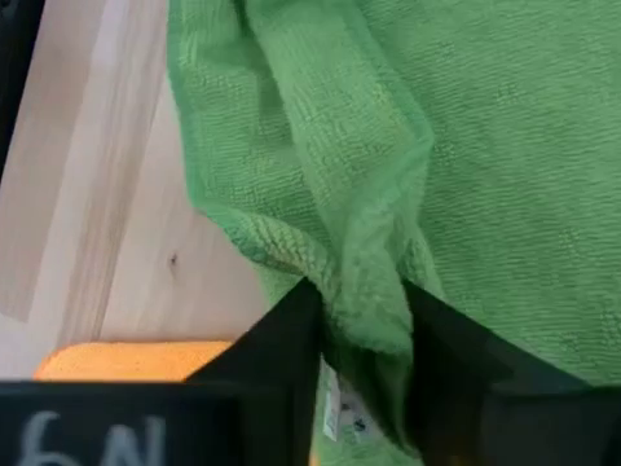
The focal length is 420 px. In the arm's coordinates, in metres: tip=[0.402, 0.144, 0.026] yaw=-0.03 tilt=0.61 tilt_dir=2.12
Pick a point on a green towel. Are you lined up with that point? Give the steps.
Green towel: at (463, 146)
Spot straight below the gripper: (350, 306)
Offset right in the image: about 0.029 m
Offset up in the image: about 0.047 m
Image right, in the arm's axes = (cos(yaw), sin(yaw)) = (cos(-0.03), sin(-0.03)) = (1.000, -0.030)
Image up, in the arm's axes = (-sin(yaw), cos(yaw)) = (0.030, 1.000)
Move = offset right * image right + offset up * image up = 0.029 * (1.000, -0.030) + 0.047 * (0.030, 1.000) = (0.030, 0.046) m
Goal = tip + move = (0.402, 0.144) + (0.030, 0.046) = (0.432, 0.190) m
Length of the move = sqrt(0.030^2 + 0.046^2) = 0.055 m
Lined up (within 0.02 m)? 0.055 >= 0.02, so no
